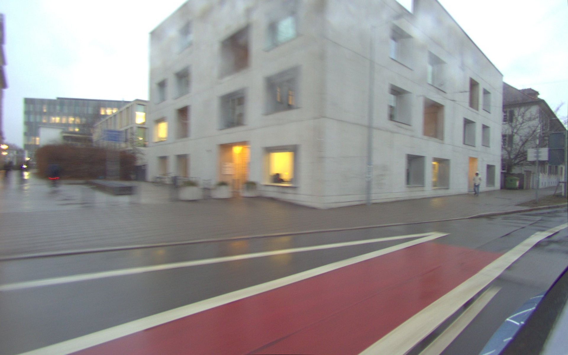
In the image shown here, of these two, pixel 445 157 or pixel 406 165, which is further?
pixel 445 157

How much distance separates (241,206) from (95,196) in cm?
802

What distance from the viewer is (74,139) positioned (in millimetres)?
25174

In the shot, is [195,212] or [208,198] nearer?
[195,212]

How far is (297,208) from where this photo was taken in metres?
12.1

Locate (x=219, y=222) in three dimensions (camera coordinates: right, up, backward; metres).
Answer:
(-1.84, -1.40, -8.83)

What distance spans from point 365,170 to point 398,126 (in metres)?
4.05

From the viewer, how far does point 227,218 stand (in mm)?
9499

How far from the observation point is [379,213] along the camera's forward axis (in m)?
12.0

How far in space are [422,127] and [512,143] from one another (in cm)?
3091

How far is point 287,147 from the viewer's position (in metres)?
14.6

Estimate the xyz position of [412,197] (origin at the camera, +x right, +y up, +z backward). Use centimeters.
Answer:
(808, -138, -1794)

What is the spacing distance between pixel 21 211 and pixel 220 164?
37.8ft

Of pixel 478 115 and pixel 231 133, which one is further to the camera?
pixel 478 115

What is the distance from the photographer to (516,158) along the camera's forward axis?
130 feet

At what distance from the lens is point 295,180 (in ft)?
46.7

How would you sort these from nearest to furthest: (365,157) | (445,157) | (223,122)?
(365,157), (223,122), (445,157)

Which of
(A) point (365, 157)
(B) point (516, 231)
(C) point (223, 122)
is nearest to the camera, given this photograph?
(B) point (516, 231)

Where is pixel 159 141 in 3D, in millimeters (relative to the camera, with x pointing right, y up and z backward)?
(-11509, 2985, -27888)

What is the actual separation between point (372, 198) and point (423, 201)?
3.77 meters

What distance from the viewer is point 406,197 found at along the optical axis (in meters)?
17.4

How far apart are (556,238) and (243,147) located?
1668 cm

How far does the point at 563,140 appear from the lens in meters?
28.3
